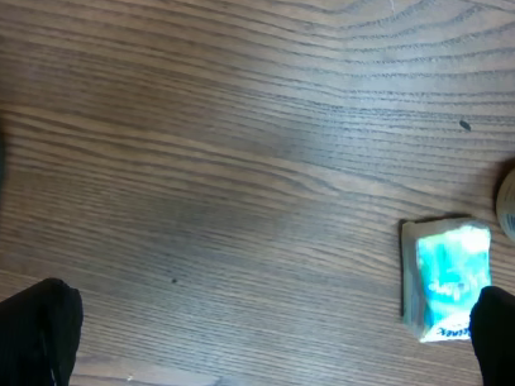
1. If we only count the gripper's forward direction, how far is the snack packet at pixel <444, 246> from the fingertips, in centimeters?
13.0
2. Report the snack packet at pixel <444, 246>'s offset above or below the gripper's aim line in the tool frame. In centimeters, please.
down 8.5
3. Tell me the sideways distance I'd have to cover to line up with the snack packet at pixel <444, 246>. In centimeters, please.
right 10.5
